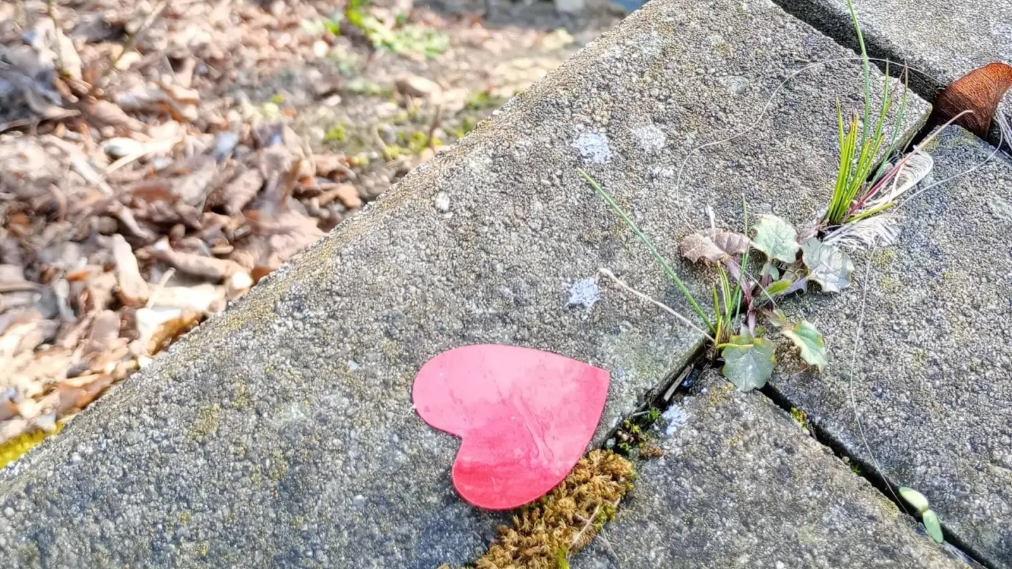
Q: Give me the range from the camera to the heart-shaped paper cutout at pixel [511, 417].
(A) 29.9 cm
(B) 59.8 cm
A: A
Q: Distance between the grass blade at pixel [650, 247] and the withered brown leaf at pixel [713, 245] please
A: 2.8 cm.
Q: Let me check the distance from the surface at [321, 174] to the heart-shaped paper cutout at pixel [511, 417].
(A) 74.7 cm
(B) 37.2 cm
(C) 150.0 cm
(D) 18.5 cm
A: D
